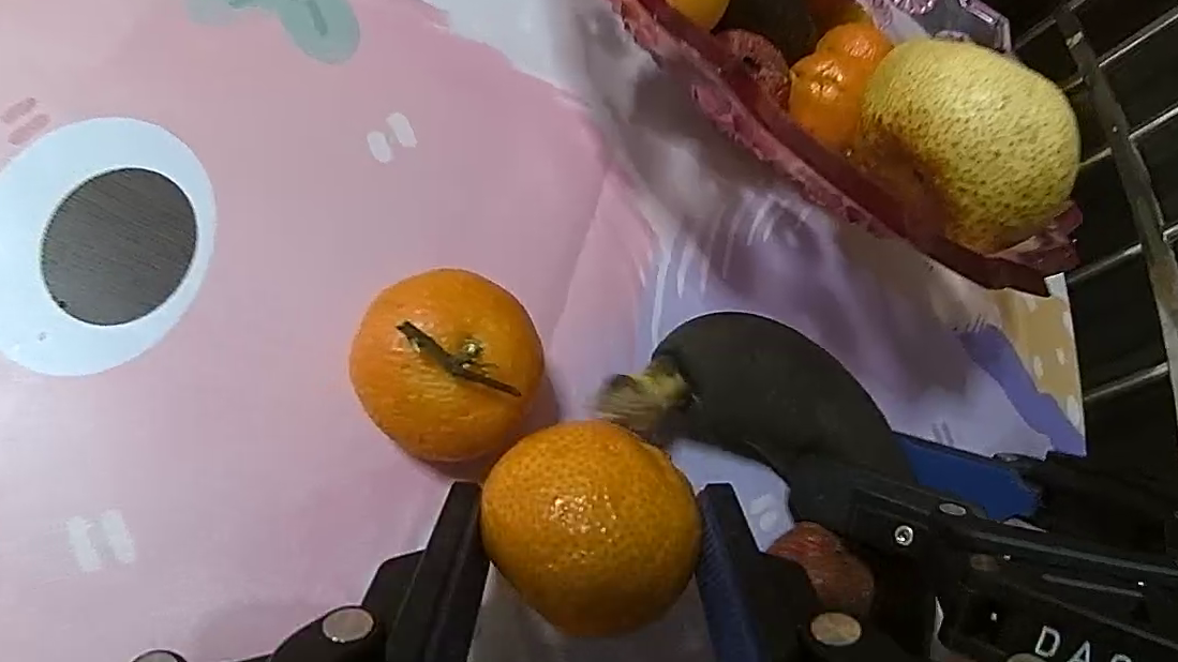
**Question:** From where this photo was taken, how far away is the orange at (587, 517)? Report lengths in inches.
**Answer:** It's about 3.9 inches away.

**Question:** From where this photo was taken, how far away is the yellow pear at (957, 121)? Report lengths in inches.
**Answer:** It's about 5.7 inches away.

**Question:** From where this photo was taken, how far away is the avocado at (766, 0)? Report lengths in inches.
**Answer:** It's about 7.6 inches away.

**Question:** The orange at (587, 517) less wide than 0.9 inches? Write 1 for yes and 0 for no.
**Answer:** 0

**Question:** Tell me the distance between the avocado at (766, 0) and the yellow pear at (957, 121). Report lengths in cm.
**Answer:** The distance is about 8.1 centimeters.

